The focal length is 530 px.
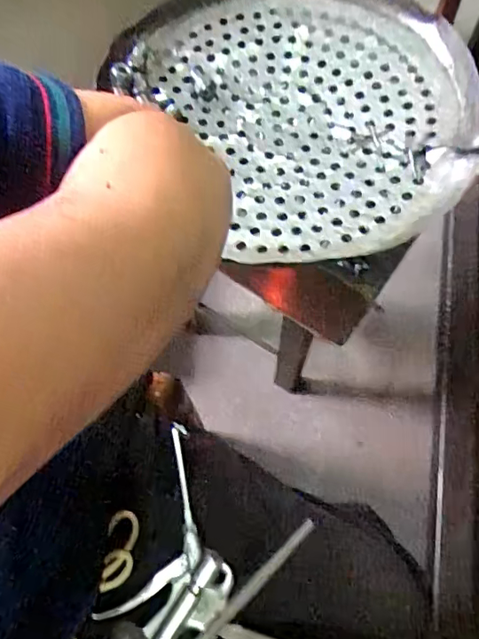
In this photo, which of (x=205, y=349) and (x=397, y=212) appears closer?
(x=397, y=212)

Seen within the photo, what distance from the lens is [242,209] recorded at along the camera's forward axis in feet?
1.71

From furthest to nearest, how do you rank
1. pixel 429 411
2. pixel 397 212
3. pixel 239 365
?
pixel 239 365, pixel 429 411, pixel 397 212

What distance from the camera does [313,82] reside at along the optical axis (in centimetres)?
60.6

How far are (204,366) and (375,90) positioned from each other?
592 mm

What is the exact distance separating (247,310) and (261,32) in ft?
1.50

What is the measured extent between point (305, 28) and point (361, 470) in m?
0.70

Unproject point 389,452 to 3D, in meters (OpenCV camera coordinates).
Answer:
(0.260, 0.230, 0.925)

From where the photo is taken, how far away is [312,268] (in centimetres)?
48.1

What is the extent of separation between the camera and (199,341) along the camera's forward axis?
101.4cm

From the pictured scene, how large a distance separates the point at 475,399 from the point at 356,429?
0.21 m

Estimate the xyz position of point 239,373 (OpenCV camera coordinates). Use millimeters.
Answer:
(-1, 102, 1008)

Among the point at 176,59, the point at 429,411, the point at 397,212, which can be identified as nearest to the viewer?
the point at 397,212

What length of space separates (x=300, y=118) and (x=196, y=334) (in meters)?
0.52

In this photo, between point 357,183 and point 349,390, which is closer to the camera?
point 357,183

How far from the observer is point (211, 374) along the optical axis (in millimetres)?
1015

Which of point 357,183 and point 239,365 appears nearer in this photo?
point 357,183

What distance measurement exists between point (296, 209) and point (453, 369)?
1.675ft

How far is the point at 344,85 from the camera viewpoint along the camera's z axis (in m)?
0.59

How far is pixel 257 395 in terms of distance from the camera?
3.303 feet

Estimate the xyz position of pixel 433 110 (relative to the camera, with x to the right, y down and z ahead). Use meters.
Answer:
(0.201, -0.217, 0.553)

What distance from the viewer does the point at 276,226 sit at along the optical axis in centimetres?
51.5

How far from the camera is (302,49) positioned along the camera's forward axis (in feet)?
1.97
